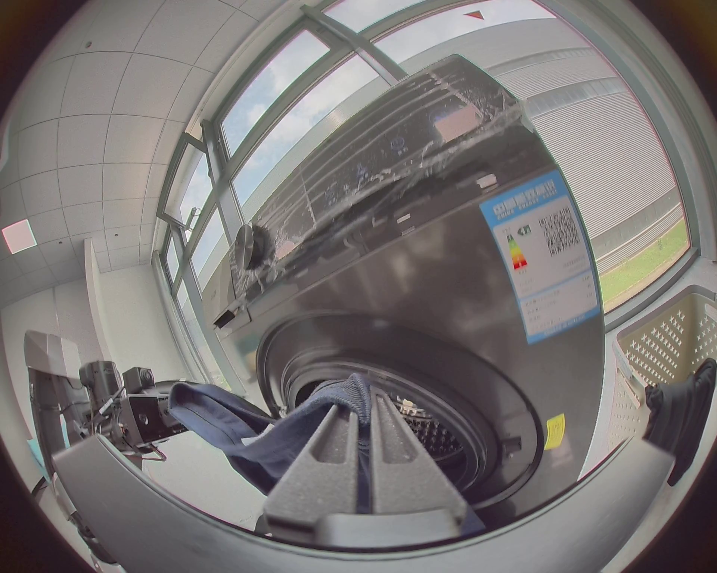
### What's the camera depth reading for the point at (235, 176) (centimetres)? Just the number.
137.1

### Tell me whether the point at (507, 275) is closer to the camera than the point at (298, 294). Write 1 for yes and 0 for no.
1

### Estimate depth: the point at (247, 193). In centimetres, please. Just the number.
135.4

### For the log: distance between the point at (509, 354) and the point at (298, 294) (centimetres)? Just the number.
20.4

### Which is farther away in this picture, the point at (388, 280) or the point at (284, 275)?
point at (284, 275)

